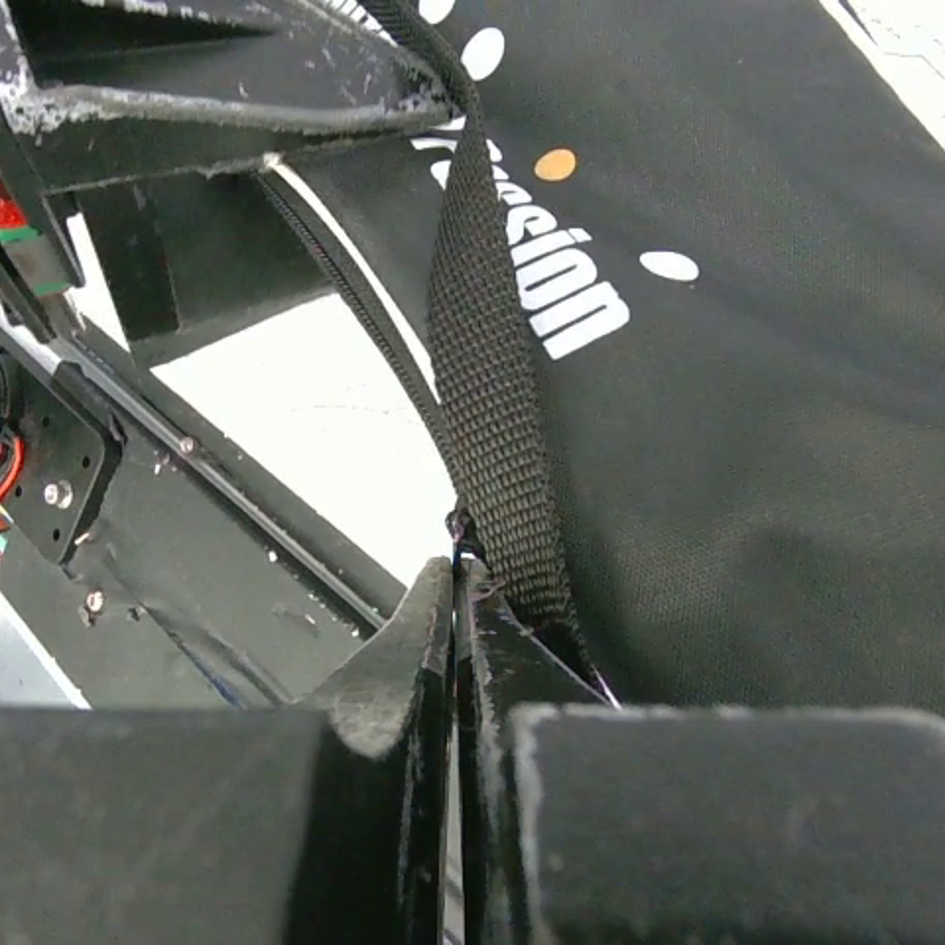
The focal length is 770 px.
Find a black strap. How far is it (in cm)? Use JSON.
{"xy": [485, 349], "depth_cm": 14.1}
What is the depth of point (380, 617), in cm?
28.2
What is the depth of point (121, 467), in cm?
36.0
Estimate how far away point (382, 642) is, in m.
0.101
